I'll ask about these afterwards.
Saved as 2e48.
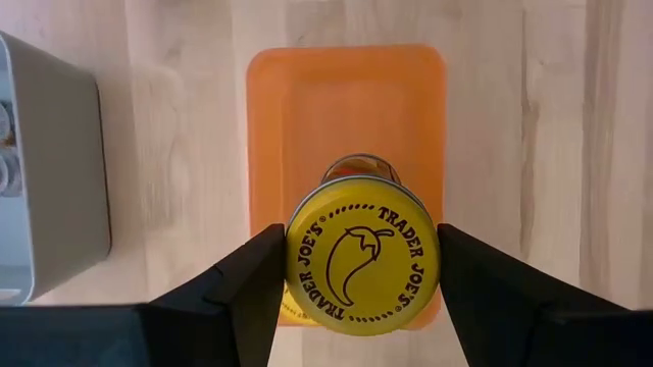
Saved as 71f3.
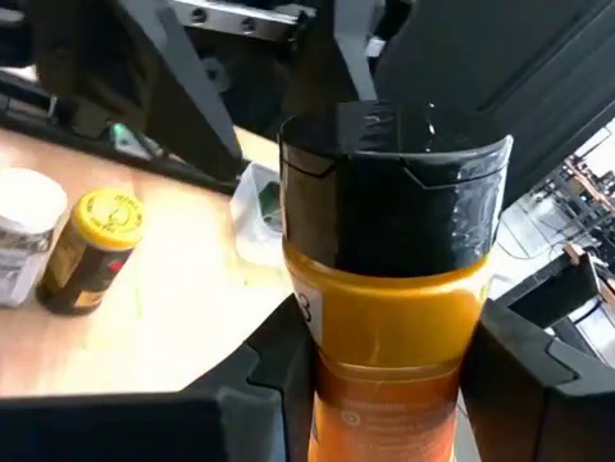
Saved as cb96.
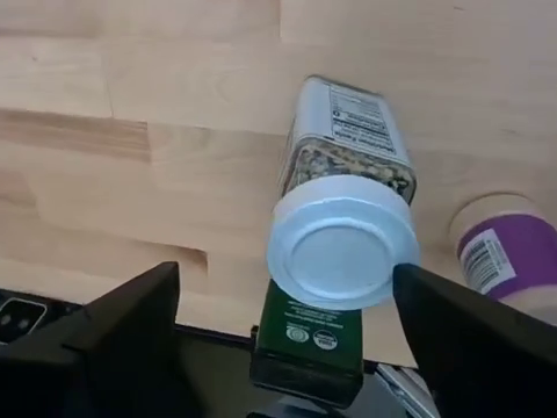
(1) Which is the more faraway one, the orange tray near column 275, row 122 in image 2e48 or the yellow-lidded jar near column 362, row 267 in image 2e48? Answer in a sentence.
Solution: My answer is the orange tray.
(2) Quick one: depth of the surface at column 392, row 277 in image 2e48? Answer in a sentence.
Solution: I'd estimate 9.6 cm.
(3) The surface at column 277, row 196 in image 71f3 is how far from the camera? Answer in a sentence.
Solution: Its depth is about 52.5 cm.
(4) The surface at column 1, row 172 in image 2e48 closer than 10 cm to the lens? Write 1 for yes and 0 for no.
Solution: 0
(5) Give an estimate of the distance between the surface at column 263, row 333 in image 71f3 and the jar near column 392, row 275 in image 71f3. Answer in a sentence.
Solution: The distance is about 2.7 cm.
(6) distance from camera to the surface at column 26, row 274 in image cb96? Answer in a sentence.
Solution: It's 32.0 cm away.
